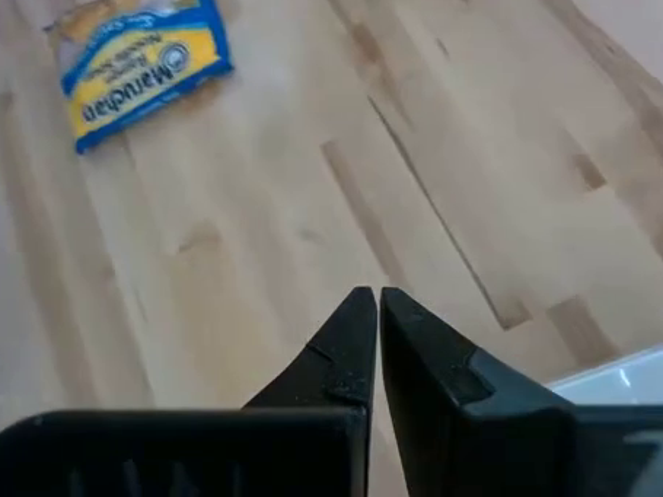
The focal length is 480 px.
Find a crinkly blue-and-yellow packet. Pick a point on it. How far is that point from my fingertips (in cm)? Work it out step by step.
Where the fingertips would meet: at (385, 313), depth ≈ 10.9 cm
Crinkly blue-and-yellow packet: at (140, 45), depth ≈ 33.6 cm
Ahead = object depth − fingertip depth = 33.6 − 10.9 = 22.7 cm
Right of the fingertips ≈ -15.2 cm
Down from the fingertips ≈ -15.1 cm
Total distance = √(ahead² + right² + down²) = √(22.7² + (-15.2)² + (-15.1)²) = 31.2 cm
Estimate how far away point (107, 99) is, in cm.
34.5
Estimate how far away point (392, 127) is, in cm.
29.9
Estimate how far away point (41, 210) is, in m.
0.380
